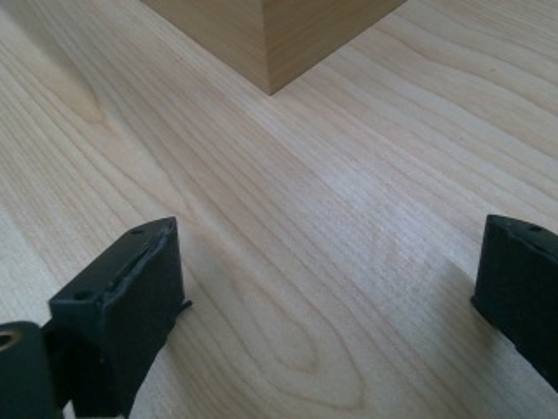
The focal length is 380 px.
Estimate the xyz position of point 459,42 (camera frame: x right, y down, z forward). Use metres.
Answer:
(0.072, -0.066, 0.147)

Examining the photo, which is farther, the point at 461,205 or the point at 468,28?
the point at 468,28

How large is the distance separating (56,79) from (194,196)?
0.257ft

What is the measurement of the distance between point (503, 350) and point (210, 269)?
0.255 ft

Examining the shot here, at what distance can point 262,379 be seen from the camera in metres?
0.09

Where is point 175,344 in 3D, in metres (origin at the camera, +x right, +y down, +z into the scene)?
(-0.026, 0.034, 0.095)

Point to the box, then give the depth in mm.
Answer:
(276, 34), 118 mm

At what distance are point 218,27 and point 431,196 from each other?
0.09 meters

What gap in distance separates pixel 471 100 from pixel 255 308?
0.10 meters

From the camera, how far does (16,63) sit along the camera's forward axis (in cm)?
15.0

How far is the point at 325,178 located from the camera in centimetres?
11.8

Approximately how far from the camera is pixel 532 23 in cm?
15.1

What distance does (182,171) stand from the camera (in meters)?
0.12

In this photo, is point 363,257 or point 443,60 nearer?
point 363,257

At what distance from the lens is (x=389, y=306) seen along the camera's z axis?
97 millimetres

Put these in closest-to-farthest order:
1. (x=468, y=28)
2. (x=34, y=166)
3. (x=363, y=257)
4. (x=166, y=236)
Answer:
(x=166, y=236)
(x=363, y=257)
(x=34, y=166)
(x=468, y=28)

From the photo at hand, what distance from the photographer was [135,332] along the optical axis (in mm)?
66

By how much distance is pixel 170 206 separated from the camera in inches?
4.53
